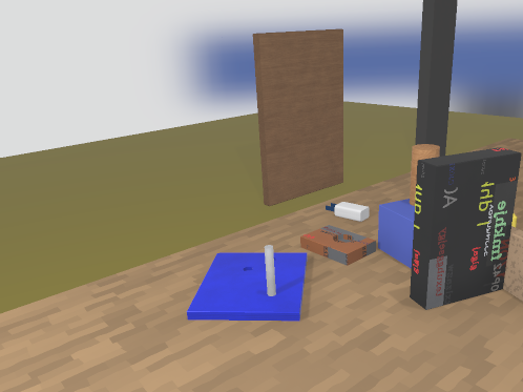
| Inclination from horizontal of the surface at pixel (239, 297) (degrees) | 0 |
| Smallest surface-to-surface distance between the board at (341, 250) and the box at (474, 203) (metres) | 0.09 |
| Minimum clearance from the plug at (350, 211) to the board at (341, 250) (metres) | 0.06 |
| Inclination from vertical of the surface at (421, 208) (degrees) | 0 |
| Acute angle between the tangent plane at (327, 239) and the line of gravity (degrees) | 90 |
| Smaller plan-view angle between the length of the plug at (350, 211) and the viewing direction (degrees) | 46 |
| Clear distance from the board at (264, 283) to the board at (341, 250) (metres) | 0.02 |
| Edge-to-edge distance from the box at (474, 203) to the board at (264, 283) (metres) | 0.10 |
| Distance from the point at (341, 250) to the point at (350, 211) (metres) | 0.13 |
